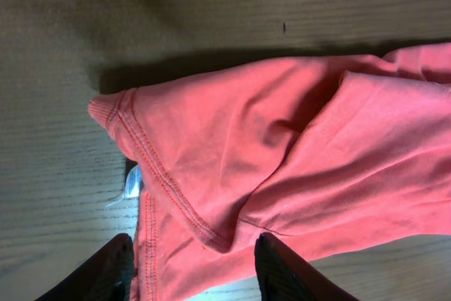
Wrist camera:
If the camera image were accidentally flipped horizontally once, which side of the gripper would the white tag at (x=130, y=182) be on, left or right? Right
Does a rightward nudge carry the white tag at (x=130, y=182) toward the centre or away from the centre of the image? Toward the centre
